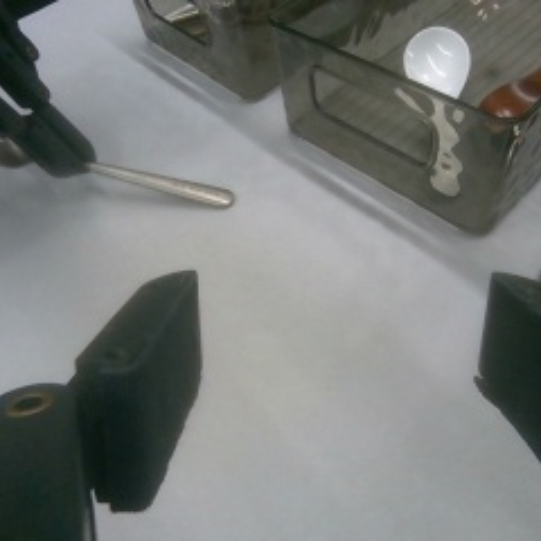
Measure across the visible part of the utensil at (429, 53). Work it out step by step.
Physical span ≈ 4.2 cm
Endpoints: (409, 45), (467, 70)
Span in the image = √((467 - 409)² + (70 - 45)²) = 63 px
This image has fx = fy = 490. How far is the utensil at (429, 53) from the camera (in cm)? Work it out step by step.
Depth = focal length · physical span / span in the image = 490 · 4.2 / 63 = 32.7 cm
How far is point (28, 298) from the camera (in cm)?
27.4
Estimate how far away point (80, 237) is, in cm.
29.6
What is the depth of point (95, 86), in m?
0.388
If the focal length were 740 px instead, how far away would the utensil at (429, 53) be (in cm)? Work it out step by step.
Depth = focal length · physical span / span in the image = 740 · 4.2 / 63 = 49.3 cm
